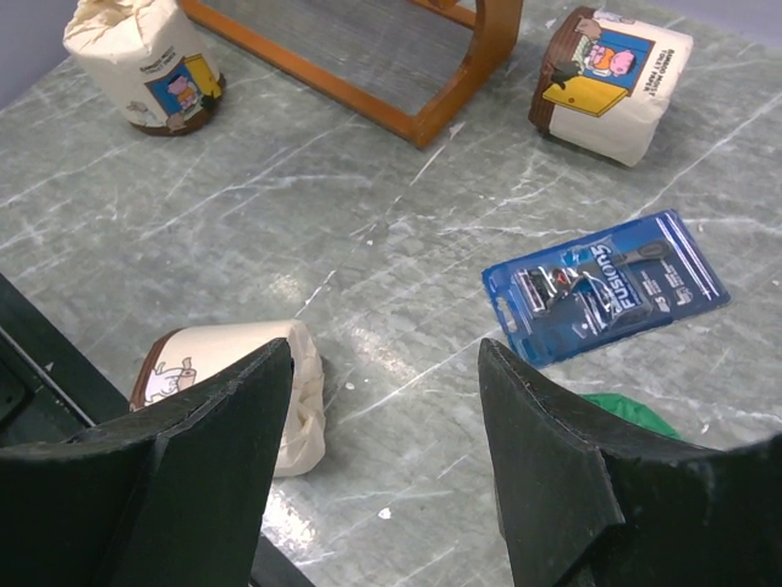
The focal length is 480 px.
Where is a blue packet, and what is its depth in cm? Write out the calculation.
Location: (566, 300)
Edges: (499, 322), (701, 255)
Span in pixels = √((701 - 499)² + (322 - 255)²) = 213 px
Real span ≈ 19.6 cm
Depth = focal length · real span / span in pixels = 480 · 19.6 / 213 = 44.2 cm
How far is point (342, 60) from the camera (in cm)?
57.8
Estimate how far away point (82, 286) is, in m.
0.489
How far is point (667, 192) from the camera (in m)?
0.467
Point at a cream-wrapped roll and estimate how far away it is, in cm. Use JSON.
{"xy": [139, 48], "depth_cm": 45.7}
